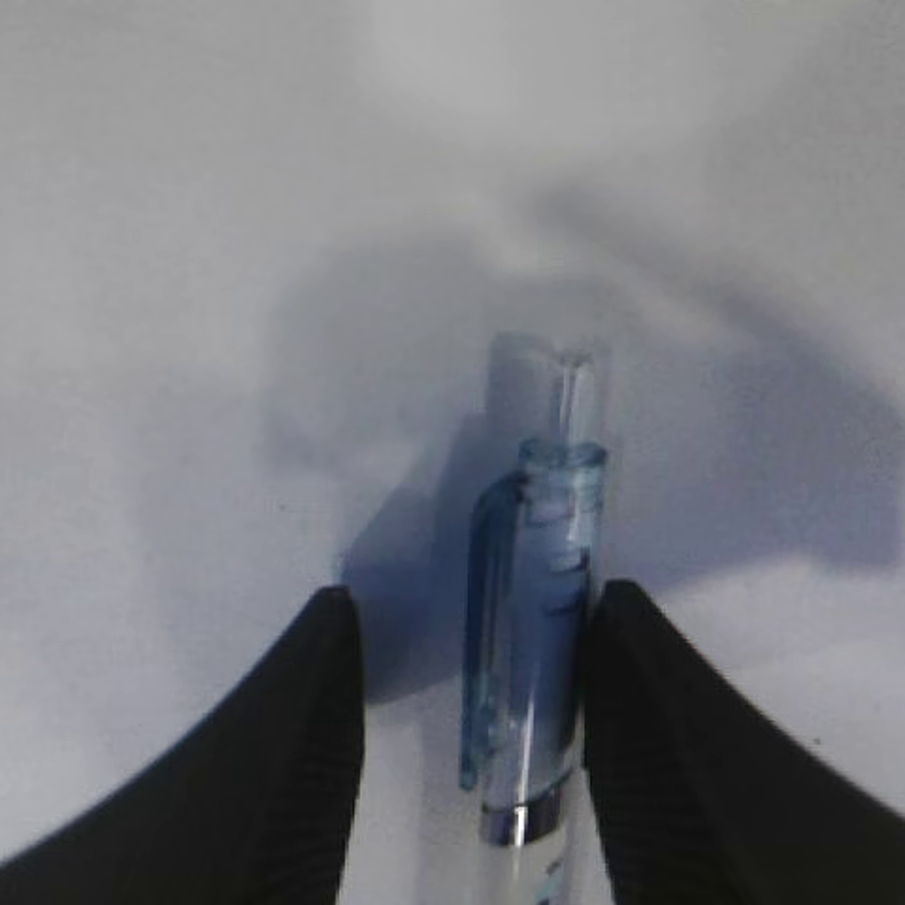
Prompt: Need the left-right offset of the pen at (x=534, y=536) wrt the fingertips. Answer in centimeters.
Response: 0.8 cm to the right

